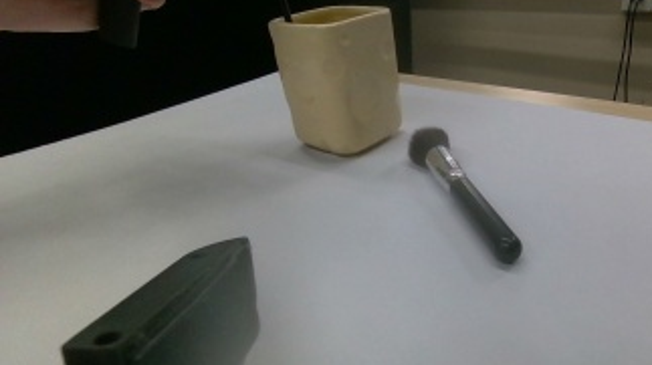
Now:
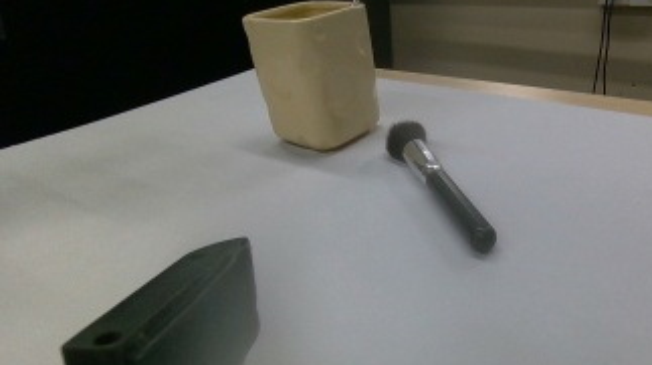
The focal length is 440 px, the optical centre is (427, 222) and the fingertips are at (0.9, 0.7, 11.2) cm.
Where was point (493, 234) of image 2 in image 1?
[519, 245]
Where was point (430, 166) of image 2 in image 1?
[454, 174]
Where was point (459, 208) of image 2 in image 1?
[483, 217]
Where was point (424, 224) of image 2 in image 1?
[447, 233]
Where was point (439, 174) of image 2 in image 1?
[463, 182]
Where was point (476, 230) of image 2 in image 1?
[501, 240]
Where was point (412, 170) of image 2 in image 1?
[435, 176]
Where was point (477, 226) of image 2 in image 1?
[502, 236]
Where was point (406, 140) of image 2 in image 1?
[429, 146]
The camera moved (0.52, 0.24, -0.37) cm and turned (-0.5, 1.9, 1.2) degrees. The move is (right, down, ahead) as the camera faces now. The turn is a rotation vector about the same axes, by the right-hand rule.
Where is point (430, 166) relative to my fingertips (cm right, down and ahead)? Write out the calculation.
In image 1: (454, 174)
Lens distortion: small
Corrected for the turn = (454, 174) rotated by (0.5, -1.9, -1.2) degrees = (438, 170)
Disparity in x = 438 - 430 = 8 px, too small to triangulate
Estimated depth ≈ 31.0 cm
Right of the camera = (x - centre x) · depth / focal length = (430 - 427) · 31.0 / 440 = 0.2 cm
Down from the camera = (y - centre y) · depth / focal length = (166 - 222) · 31.0 / 440 = -3.9 cm
Offset = (right, down, depth) - fingertips = (0.2, -3.9, 31.0) - (0.9, 0.7, 11.2) = (-0.7, -4.6, 19.8) cm
Would closing now pinch that exact spot? no
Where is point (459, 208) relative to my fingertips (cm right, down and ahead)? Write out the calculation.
In image 1: (483, 217)
Lens distortion: small
Corrected for the turn = (483, 217) rotated by (0.5, -1.9, -1.2) degrees = (468, 212)
Disparity in x = 468 - 459 = 9 px, too small to triangulate
Estimated depth ≈ 26.9 cm
Right of the camera = (x - centre x) · depth / focal length = (459 - 427) · 26.9 / 440 = 2.0 cm
Down from the camera = (y - centre y) · depth / focal length = (208 - 222) · 26.9 / 440 = -0.9 cm
Offset = (right, down, depth) - fingertips = (2.0, -0.9, 26.9) - (0.9, 0.7, 11.2) = (1.1, -1.6, 15.7) cm
Would closing now pinch that exact spot? no
